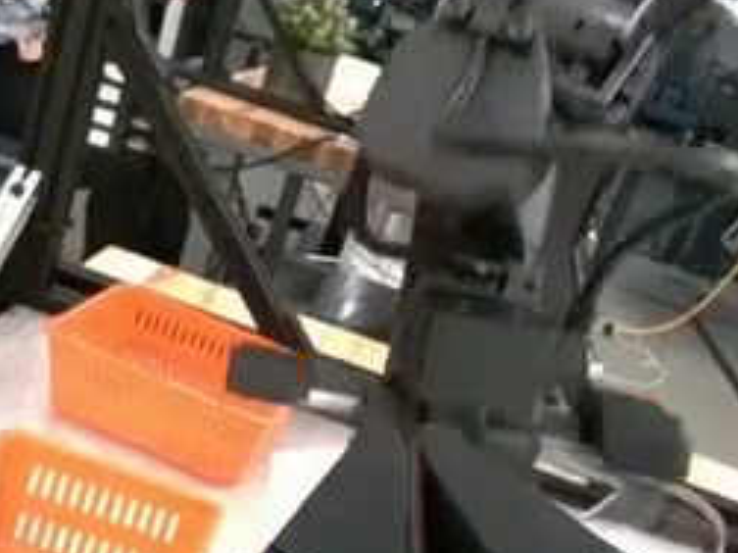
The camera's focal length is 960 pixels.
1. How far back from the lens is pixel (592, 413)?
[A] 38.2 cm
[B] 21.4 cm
A
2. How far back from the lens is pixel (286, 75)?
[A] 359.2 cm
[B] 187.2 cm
B
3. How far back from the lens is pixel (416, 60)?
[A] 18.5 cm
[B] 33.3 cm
B
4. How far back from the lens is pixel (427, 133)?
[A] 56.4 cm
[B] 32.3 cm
B
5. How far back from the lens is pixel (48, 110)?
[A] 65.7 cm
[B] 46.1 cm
A
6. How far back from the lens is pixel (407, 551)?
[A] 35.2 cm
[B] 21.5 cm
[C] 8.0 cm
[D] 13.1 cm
C
